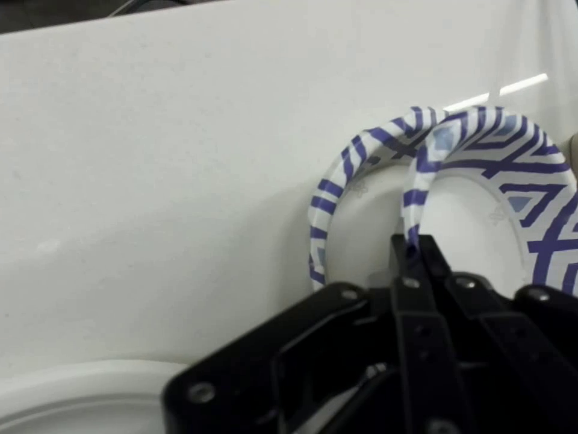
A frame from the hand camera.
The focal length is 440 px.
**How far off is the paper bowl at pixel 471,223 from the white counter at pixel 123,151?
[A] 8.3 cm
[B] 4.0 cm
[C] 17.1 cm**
C

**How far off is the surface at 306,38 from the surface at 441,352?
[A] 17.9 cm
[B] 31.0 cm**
A

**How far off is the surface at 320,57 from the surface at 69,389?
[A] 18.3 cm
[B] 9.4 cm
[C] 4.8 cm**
A

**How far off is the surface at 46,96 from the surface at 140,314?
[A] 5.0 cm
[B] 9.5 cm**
B

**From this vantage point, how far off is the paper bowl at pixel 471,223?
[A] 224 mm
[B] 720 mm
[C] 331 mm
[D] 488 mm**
A

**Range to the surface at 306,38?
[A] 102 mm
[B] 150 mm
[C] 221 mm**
C

